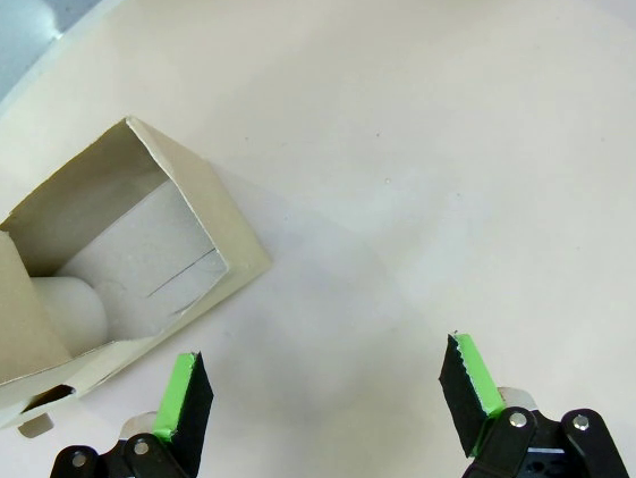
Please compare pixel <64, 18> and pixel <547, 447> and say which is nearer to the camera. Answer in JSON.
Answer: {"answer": "pixel <547, 447>"}
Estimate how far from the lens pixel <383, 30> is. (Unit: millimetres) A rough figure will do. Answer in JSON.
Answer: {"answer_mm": 246}
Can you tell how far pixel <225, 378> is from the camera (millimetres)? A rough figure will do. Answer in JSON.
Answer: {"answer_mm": 236}
